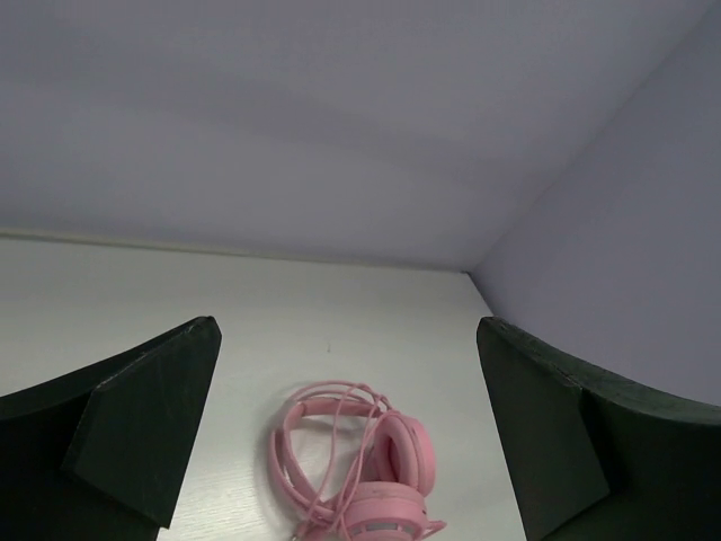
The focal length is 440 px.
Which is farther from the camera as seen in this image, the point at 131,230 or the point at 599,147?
the point at 599,147

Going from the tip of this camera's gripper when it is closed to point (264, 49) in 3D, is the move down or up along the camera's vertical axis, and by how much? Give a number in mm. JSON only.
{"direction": "up", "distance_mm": 283}

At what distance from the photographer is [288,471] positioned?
51.4 cm

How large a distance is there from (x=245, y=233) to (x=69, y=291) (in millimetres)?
267

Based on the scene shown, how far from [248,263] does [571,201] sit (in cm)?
63.7

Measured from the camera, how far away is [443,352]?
0.820 meters

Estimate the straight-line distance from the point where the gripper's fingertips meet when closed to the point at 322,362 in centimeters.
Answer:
53.7

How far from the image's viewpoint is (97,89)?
1.587 ft

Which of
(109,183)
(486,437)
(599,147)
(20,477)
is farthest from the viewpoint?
(599,147)

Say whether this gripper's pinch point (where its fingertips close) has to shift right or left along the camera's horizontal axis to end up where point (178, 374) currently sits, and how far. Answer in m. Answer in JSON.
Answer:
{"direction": "left", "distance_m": 0.045}

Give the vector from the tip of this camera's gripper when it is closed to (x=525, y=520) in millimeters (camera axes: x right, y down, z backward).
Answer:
(46, 44, 41)

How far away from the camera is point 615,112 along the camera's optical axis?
81.1 centimetres

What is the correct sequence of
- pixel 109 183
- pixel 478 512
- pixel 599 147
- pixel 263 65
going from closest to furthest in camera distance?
1. pixel 263 65
2. pixel 109 183
3. pixel 478 512
4. pixel 599 147

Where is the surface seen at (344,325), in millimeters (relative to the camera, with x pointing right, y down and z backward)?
(-33, 82, -748)

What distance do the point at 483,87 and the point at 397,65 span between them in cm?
15.8

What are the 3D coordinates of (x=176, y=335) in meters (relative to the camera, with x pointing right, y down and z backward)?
(-0.052, 0.016, -0.122)

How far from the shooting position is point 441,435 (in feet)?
2.242

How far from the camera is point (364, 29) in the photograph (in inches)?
21.15

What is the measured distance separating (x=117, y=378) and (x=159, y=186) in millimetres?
586

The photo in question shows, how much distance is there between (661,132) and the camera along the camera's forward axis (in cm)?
74.6

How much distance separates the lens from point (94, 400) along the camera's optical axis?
8.3 centimetres

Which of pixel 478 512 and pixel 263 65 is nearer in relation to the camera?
pixel 263 65

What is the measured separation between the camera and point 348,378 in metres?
0.674

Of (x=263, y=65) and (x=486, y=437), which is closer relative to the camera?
(x=263, y=65)

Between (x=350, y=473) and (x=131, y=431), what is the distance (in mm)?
441

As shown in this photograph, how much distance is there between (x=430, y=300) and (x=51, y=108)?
0.691 metres

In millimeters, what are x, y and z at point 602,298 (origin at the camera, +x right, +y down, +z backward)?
(445, 40, -818)
